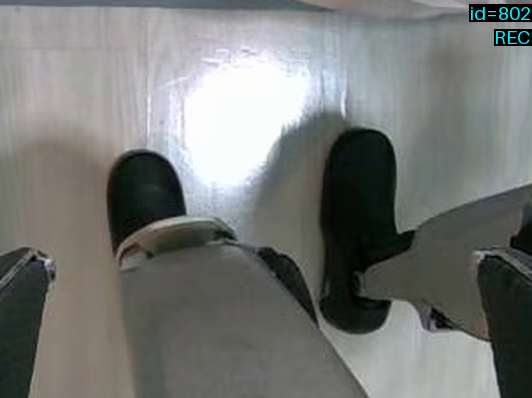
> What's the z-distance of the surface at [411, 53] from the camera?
68.1 centimetres
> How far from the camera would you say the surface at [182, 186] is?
61.8 centimetres
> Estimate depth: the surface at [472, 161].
71.3 centimetres
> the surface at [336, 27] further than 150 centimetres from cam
No
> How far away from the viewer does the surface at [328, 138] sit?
67.7 centimetres
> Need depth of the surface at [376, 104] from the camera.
68.5 centimetres
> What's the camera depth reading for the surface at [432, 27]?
67.4 centimetres
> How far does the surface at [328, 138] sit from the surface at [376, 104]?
5.6 centimetres
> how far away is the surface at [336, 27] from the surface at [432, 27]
9.2 centimetres
